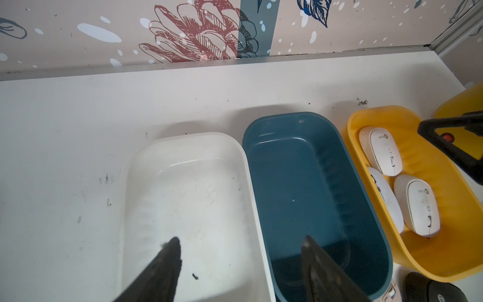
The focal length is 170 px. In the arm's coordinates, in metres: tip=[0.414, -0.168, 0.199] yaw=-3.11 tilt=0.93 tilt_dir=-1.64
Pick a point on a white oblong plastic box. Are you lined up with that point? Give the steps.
White oblong plastic box: at (190, 198)
Where the gripper would land if lowered vertically: (225, 239)
Gap right in the image ≈ -0.058 m
Gap up in the image ≈ 0.055 m
Image right, in the arm's axes = (cos(yaw), sin(yaw)) = (cos(-3.11), sin(-3.11)) = (-1.000, -0.032)
Image up, in the arm's axes = (-sin(yaw), cos(yaw)) = (0.032, -1.000)
Move = gap right × image right + gap up × image up = -0.058 × (-1.000, -0.032) + 0.055 × (0.032, -1.000) = (0.060, -0.053) m
Goal = tip + move = (0.414, -0.168) + (0.060, -0.053) = (0.474, -0.221) m
Length of the move = √(0.060² + (-0.053)²) = 0.080 m
Lined up (within 0.02 m)? 0.080 ≥ 0.02, so no
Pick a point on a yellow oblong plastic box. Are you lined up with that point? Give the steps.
Yellow oblong plastic box: at (421, 256)
Where the gripper would land if lowered vertically: (225, 239)
Gap right in the image ≈ 0.315 m
Gap up in the image ≈ -0.026 m
Image right, in the arm's axes = (cos(yaw), sin(yaw)) = (cos(-3.11), sin(-3.11)) = (-1.000, -0.032)
Image up, in the arm's axes = (-sin(yaw), cos(yaw)) = (0.032, -1.000)
Move = gap right × image right + gap up × image up = 0.315 × (-1.000, -0.032) + (-0.026) × (0.032, -1.000) = (-0.316, 0.016) m
Goal = tip + move = (0.414, -0.168) + (-0.316, 0.016) = (0.098, -0.152) m
Length of the move = √((-0.316)² + 0.016²) = 0.316 m
Lined up (within 0.02 m)? 0.316 ≥ 0.02, so no
